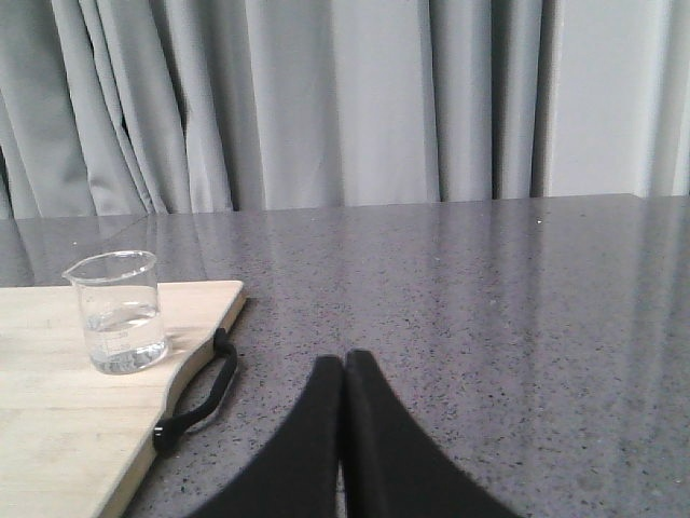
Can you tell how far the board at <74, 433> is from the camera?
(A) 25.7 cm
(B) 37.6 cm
A
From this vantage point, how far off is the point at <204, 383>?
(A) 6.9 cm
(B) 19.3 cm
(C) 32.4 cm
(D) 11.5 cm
C
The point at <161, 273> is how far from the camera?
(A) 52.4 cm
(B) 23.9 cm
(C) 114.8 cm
A
